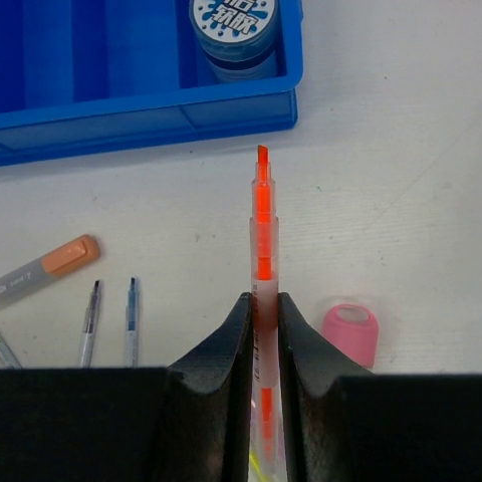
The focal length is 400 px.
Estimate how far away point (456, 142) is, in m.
0.33
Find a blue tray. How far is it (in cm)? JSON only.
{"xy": [46, 79], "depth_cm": 36.2}
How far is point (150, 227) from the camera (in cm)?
34.4
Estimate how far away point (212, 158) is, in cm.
34.5
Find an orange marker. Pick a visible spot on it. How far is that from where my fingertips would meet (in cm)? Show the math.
Where the fingertips would meet: pixel (266, 294), depth ≈ 14.9 cm
Orange marker: pixel (35, 275), depth ≈ 33.7 cm
Ahead = object depth - fingertip depth = 33.7 - 14.9 = 18.8 cm
Right of the fingertips ≈ -20.0 cm
Down from the fingertips ≈ 0.7 cm
Distance = sqrt(ahead^2 + right^2 + down^2) = sqrt(18.8^2 + (-20.0)^2 + 0.7^2) = 27.5 cm
